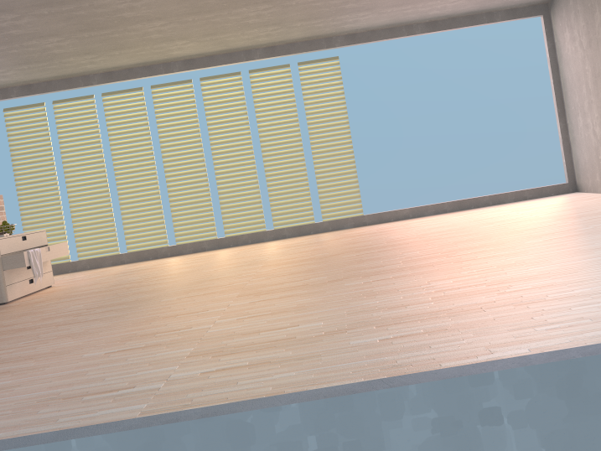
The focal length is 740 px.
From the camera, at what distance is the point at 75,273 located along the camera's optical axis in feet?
31.2

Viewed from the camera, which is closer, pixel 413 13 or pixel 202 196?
pixel 413 13

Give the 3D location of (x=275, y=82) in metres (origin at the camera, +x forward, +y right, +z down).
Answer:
(9.56, -0.32, -1.85)

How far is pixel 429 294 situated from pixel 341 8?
492 centimetres

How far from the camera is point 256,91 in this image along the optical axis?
31.4 ft

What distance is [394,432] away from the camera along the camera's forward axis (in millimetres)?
1849

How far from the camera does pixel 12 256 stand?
7.01 metres

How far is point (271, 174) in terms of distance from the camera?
379 inches

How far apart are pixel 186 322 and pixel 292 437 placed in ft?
8.12

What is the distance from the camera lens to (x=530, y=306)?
3.14 meters

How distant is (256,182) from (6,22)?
12.7 feet

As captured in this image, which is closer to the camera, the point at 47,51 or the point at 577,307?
the point at 577,307

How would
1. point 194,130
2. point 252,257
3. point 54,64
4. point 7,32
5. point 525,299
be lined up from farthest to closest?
1. point 194,130
2. point 54,64
3. point 252,257
4. point 7,32
5. point 525,299

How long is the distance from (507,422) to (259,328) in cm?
200

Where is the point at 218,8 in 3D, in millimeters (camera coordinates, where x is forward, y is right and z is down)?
(7176, -797, -2102)

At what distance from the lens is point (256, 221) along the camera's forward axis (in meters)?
9.69

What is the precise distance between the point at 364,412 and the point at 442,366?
682 mm

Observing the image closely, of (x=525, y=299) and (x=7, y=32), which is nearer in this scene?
(x=525, y=299)

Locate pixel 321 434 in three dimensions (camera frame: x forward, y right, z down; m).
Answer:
(1.86, 0.05, 0.51)

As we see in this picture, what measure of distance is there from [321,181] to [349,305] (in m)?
5.79

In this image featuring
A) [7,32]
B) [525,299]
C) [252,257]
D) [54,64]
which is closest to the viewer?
[525,299]

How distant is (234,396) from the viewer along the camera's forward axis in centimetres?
255

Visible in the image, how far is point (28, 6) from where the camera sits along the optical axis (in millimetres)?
6206
